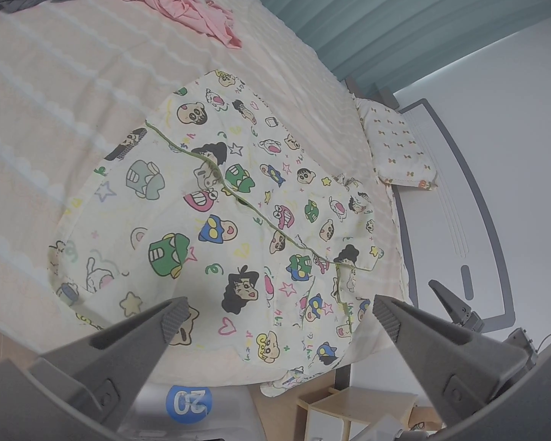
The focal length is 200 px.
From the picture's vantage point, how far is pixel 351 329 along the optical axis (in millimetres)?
349

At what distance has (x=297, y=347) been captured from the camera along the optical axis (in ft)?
0.844

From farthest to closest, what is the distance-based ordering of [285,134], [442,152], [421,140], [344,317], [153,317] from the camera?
[421,140], [442,152], [285,134], [344,317], [153,317]

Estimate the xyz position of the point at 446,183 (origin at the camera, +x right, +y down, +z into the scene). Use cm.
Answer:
(90.9, -17.7, 82.4)

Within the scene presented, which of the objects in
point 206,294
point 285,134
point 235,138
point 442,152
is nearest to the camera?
point 206,294

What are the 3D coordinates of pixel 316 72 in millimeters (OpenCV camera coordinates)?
(196, -706, 783)

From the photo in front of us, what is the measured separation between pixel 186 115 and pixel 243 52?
352 mm

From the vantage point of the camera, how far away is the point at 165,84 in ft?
0.790

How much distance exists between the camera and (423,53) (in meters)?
0.962

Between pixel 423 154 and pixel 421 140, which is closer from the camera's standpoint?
pixel 423 154

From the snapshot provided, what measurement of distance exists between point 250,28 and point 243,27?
61mm

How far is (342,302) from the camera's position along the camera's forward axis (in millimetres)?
372

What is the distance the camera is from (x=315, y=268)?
0.352m

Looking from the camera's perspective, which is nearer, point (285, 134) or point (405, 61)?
point (285, 134)

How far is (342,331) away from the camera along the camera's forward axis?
0.339 m

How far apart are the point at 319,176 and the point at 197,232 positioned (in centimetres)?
30.3

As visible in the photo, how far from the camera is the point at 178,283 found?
0.197 metres

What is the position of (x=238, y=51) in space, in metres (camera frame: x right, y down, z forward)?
(-0.099, -0.439, 0.403)

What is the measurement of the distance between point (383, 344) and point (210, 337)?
0.545 meters

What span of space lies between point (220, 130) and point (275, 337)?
310 mm

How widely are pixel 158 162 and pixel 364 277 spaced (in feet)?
1.724

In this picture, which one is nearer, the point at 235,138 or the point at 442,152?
the point at 235,138

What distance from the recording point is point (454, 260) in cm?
69.8
